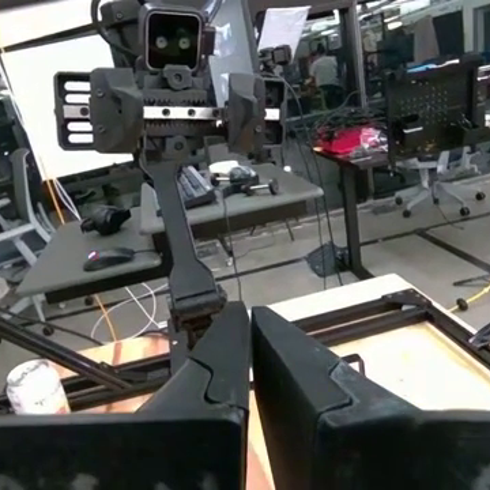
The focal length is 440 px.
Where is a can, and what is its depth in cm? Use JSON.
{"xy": [34, 388], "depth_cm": 56.8}
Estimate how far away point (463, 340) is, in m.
0.643
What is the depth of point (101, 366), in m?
0.684
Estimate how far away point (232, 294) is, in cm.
285.5
